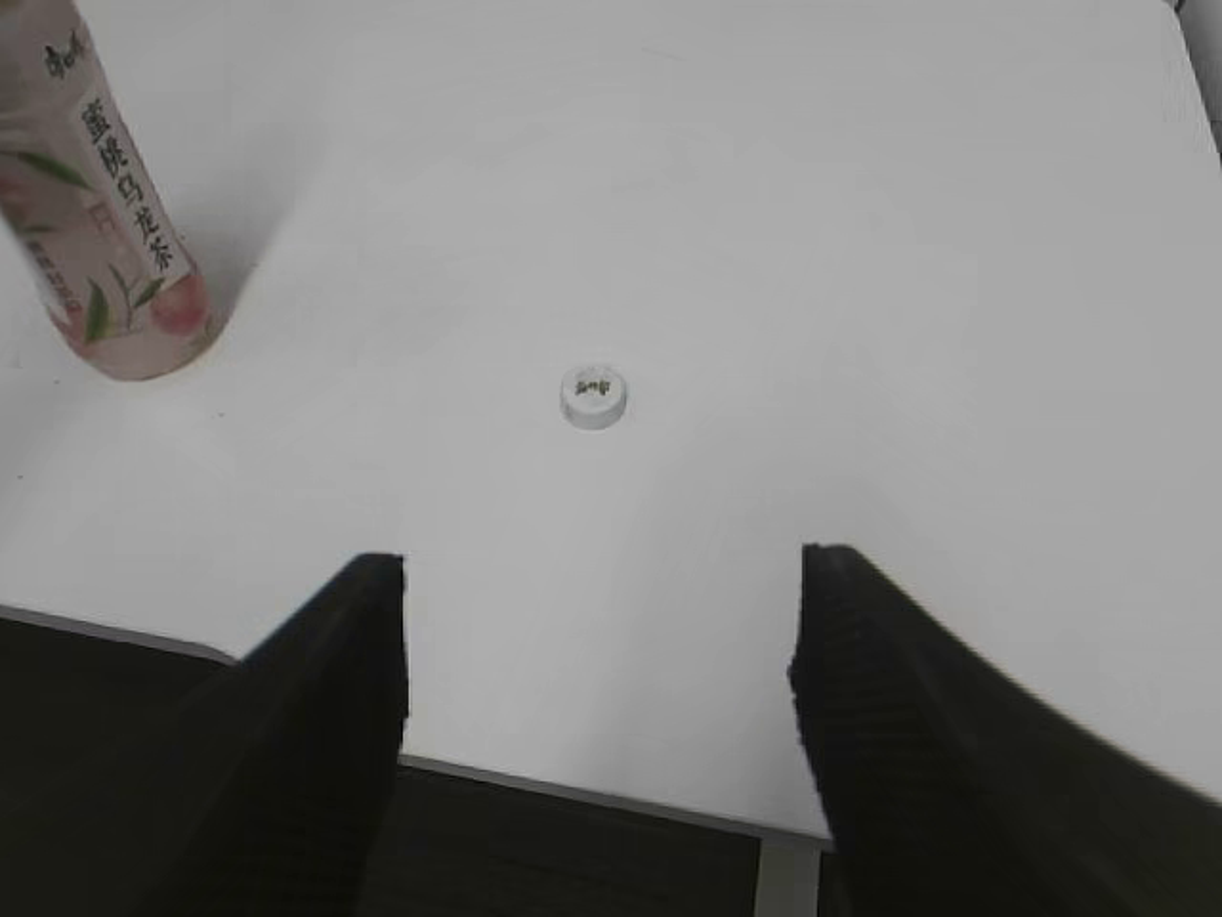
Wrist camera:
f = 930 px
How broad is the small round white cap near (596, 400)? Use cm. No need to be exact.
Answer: ~3 cm
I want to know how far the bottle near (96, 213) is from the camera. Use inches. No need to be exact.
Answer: ~14 in
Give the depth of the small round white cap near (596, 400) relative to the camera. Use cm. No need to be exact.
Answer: ~42 cm
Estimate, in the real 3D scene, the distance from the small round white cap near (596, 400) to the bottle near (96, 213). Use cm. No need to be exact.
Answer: ~21 cm
